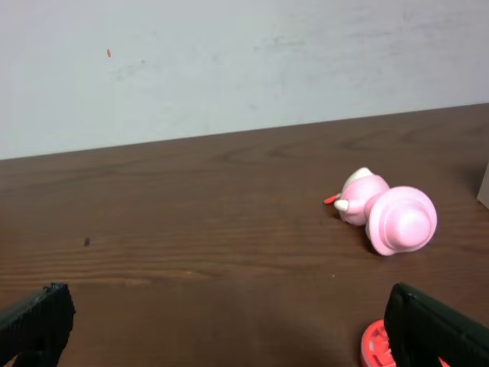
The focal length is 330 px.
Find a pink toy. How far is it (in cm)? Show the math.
Pixel: (396, 212)
Endpoints: (350, 176), (425, 244)
Size in the image = sqrt((425 - 350)^2 + (244 - 176)^2) = 101 px
Physical size ≈ 9.6 cm
Distance from the camera = focal length * physical size / size in the image = 330 * 9.6 / 101 = 31.4 cm
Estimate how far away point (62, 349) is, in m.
0.09
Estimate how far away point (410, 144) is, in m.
0.50
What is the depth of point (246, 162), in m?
0.52
